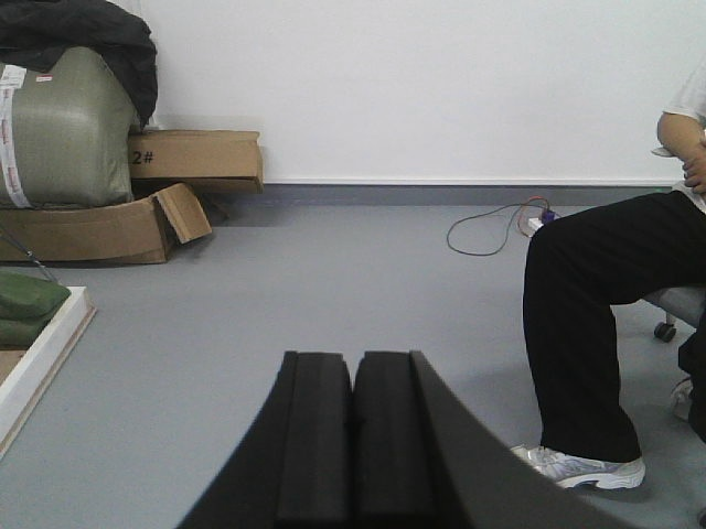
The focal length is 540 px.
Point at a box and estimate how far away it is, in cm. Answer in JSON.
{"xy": [214, 160], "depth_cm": 209.9}
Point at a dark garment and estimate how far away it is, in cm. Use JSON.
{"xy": [599, 258], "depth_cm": 108.7}
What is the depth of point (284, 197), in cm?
248.1
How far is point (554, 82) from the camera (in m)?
2.258
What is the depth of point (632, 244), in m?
1.084
